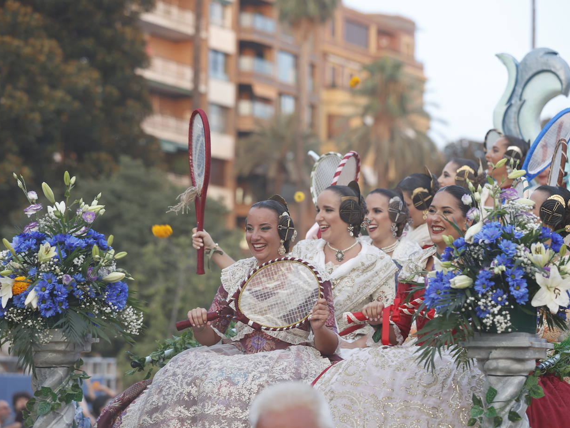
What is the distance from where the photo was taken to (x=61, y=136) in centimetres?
2397

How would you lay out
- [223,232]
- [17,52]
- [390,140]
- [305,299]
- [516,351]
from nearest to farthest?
[516,351]
[305,299]
[17,52]
[223,232]
[390,140]

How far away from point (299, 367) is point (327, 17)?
103 ft

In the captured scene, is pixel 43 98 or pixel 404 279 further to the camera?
pixel 43 98

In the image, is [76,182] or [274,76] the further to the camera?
[274,76]

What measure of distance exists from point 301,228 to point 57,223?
28532mm

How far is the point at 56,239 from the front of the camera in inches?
220

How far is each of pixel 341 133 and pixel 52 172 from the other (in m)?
15.6

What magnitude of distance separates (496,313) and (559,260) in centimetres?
62

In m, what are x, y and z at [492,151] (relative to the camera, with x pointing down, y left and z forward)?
(-0.62, -2.08, 8.56)

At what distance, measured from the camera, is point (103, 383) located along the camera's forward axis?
1520 centimetres

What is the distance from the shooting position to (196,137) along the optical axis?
6.44 metres

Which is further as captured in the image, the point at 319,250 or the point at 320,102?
the point at 320,102

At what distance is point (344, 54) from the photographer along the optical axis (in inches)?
2032

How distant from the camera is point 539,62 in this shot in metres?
9.49

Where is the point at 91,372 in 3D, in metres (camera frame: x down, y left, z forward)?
(3.16, 3.88, 17.18)

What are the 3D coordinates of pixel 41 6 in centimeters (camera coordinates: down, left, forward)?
(-580, 680, 2402)

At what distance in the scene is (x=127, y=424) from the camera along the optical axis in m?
5.64

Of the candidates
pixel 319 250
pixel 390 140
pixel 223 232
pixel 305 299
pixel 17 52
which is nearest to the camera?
pixel 305 299

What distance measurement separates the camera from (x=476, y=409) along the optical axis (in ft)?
15.1

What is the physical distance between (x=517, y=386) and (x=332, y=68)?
48.0m

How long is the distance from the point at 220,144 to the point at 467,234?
127 ft

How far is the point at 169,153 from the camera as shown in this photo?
3906cm
